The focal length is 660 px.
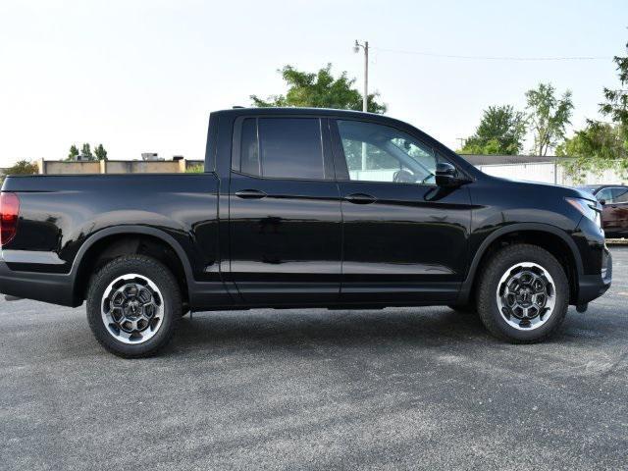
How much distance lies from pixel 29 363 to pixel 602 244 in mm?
4741

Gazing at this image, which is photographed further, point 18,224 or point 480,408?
point 18,224

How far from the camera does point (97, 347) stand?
5.57 m

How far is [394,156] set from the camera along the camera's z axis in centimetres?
550

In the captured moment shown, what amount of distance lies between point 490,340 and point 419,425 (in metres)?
2.24

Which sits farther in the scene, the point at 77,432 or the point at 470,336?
the point at 470,336

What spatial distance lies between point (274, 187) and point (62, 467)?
267 centimetres

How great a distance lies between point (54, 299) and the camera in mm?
5129

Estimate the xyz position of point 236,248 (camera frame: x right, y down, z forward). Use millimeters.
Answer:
(-598, 103, 5148)

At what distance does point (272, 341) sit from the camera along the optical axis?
5.75 metres

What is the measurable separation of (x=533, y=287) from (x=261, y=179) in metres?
2.40

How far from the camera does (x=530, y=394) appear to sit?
13.8 feet

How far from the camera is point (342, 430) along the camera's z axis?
360 centimetres

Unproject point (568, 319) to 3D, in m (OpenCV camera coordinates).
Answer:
(2.57, 0.85, 6.69)

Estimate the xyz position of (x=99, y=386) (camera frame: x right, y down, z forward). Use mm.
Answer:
(-1453, 1020, 4496)

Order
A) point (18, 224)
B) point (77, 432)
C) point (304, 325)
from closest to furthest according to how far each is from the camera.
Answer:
point (77, 432), point (18, 224), point (304, 325)

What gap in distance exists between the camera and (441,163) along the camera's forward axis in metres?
5.30

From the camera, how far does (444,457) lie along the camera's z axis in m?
3.23

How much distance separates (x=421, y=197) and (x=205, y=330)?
8.06 feet

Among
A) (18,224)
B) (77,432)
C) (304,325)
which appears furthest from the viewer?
(304,325)

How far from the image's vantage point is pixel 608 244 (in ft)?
55.6

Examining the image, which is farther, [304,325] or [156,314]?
[304,325]

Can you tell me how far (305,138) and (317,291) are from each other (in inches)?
49.0
